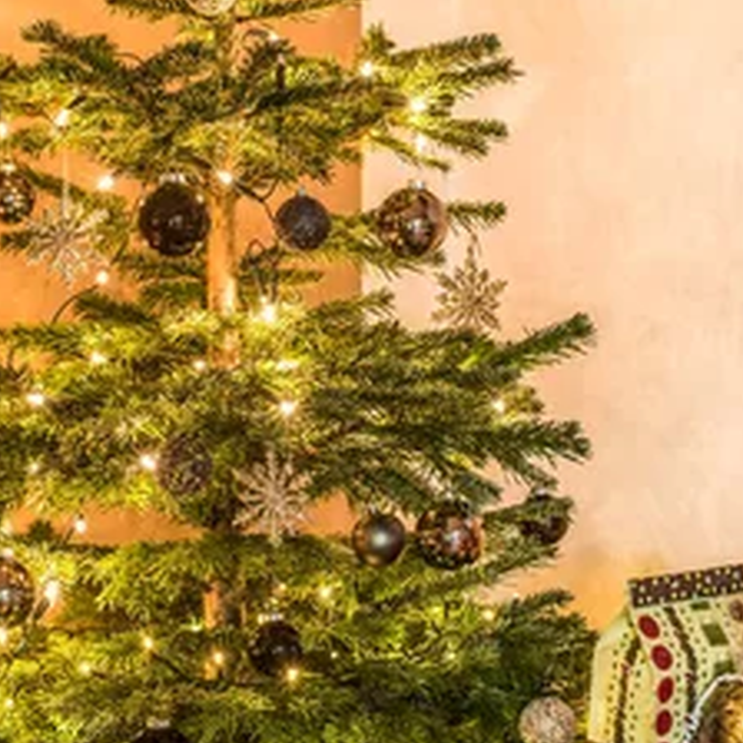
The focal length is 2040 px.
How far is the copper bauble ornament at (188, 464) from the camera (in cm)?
247.9
